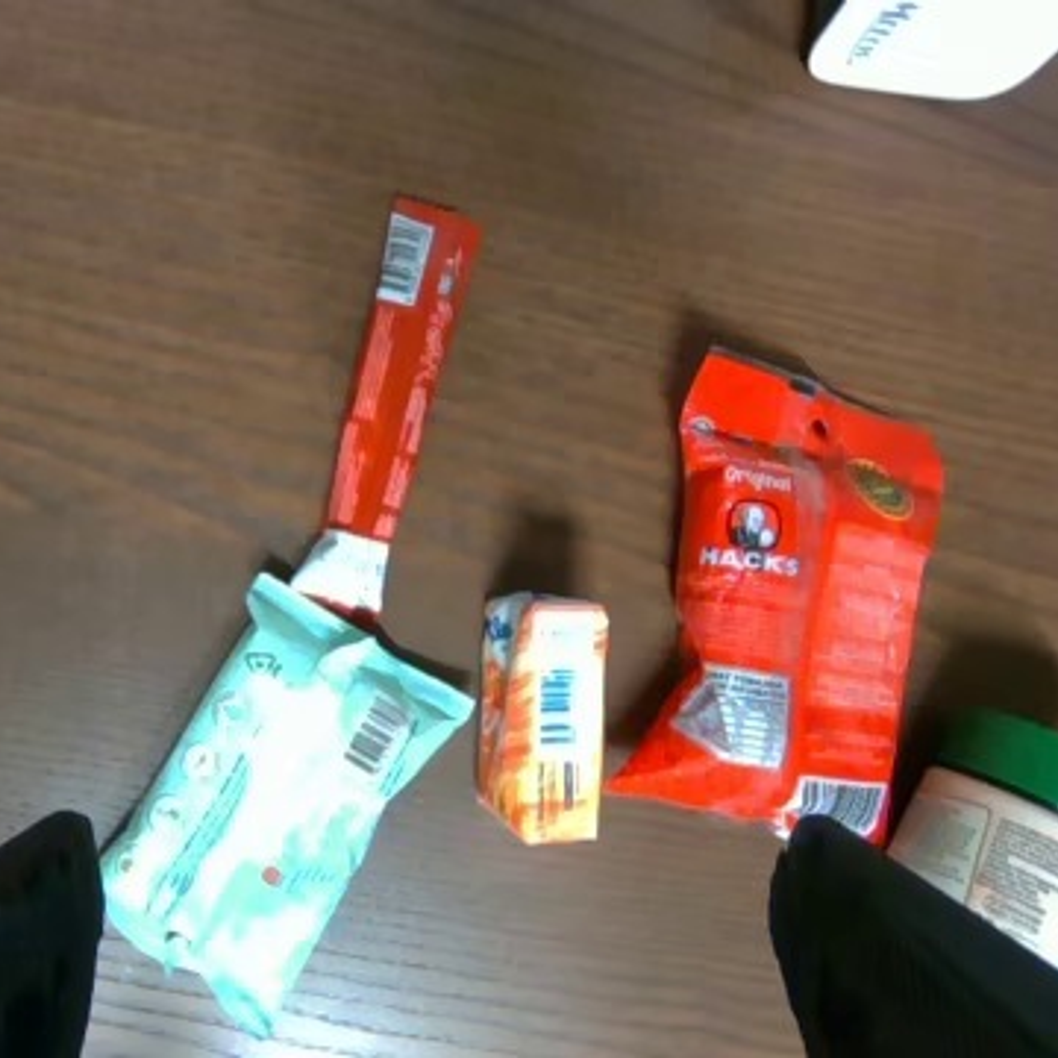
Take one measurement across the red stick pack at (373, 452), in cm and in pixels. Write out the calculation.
True size: about 14.9 cm
Endpoints: (332, 608), (440, 208)
Apparent size = sqrt((440 - 332)^2 + (608 - 208)^2) = 414 px
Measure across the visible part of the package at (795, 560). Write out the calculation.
True size: about 15.4 cm
Endpoints: (743, 819), (829, 396)
Apparent size = sqrt((829 - 743)^2 + (819 - 396)^2) = 432 px
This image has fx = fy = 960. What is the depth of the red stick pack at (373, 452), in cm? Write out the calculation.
Distance = focal length * true size / apparent size = 960 * 14.9 / 414 = 34.6 cm
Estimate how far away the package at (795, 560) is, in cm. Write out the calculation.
Distance = focal length * true size / apparent size = 960 * 15.4 / 432 = 34.2 cm
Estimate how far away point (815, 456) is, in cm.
33.8
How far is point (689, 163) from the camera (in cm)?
36.2
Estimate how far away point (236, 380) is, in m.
0.338
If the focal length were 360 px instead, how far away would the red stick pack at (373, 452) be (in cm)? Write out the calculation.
Distance = focal length * true size / apparent size = 360 * 14.9 / 414 = 13.0 cm
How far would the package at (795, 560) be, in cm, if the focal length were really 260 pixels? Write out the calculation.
Distance = focal length * true size / apparent size = 260 * 15.4 / 432 = 9.3 cm
